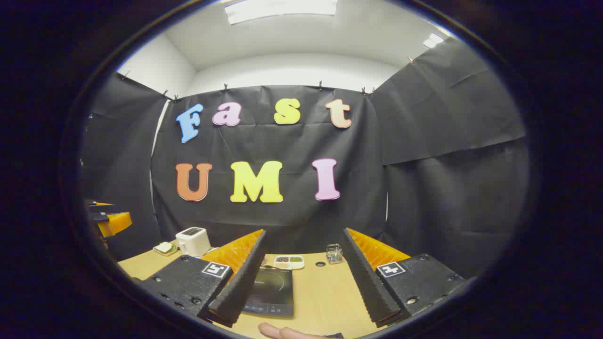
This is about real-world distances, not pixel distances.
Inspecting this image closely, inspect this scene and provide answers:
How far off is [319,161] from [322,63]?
1.653 meters

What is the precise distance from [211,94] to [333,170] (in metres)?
1.299

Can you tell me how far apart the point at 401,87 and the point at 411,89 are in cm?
10.1

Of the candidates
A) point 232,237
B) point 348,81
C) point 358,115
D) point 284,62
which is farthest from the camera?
point 284,62

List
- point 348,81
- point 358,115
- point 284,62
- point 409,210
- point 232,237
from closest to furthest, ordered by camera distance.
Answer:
point 409,210, point 232,237, point 358,115, point 348,81, point 284,62

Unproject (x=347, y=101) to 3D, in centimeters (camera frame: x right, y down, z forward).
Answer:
(38.3, -69.4, 112.4)

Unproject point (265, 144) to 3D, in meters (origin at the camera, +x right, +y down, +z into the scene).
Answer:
(-0.260, -0.234, 1.037)

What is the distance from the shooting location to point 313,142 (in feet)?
3.410

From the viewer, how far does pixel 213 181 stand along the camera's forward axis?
91.8cm

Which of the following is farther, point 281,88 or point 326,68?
point 326,68

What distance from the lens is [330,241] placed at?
3.059 ft

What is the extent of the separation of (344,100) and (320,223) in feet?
3.713

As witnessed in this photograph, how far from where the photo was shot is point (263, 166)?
39.71 inches

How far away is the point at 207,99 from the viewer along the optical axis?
99.3 centimetres

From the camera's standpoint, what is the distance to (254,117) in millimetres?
1061

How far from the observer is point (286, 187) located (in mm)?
992

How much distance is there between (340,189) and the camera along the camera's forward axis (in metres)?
0.982

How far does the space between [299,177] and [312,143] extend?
28.4cm

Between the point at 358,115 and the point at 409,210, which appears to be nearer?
the point at 409,210

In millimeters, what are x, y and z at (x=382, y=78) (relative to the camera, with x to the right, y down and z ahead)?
(1048, -1411, 1387)

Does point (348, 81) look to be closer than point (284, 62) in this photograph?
Yes

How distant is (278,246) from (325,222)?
1.219ft

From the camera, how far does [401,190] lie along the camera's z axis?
79.4cm
